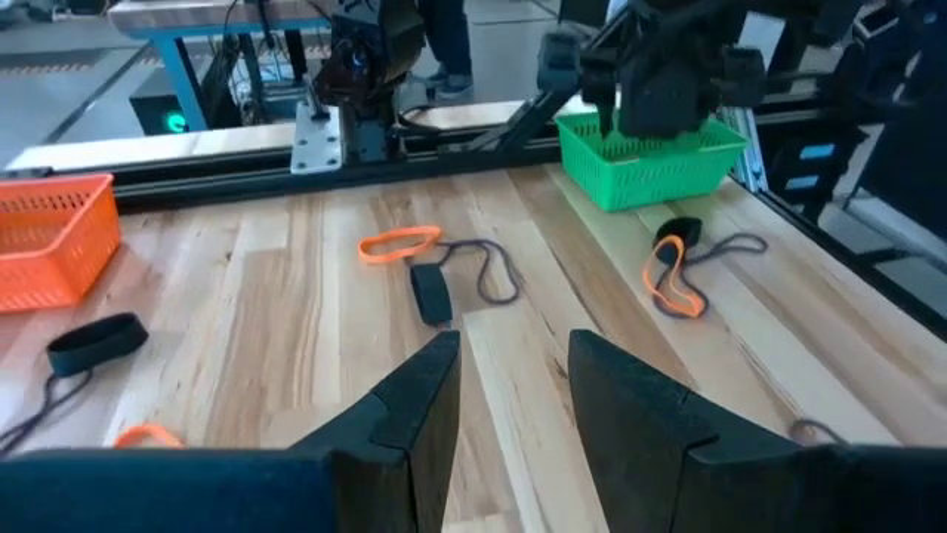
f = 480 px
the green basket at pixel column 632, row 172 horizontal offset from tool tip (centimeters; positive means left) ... -13
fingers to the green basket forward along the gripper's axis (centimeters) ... 33
